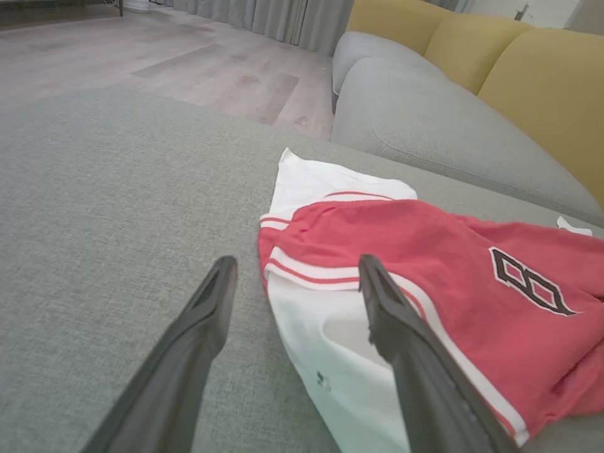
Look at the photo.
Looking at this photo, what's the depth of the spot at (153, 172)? 24.2 cm
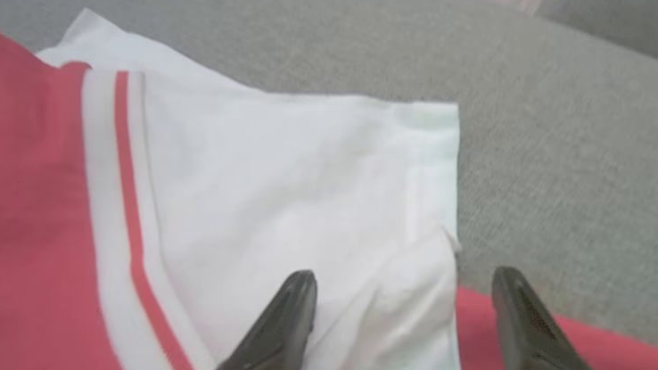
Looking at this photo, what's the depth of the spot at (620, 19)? 30.9 cm
